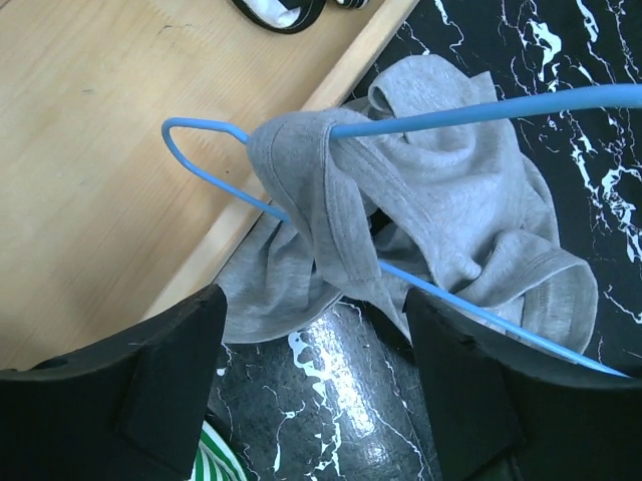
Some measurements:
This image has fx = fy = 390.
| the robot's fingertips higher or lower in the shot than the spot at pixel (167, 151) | lower |
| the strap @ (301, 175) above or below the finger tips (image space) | above |
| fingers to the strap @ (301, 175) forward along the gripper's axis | 3 cm |
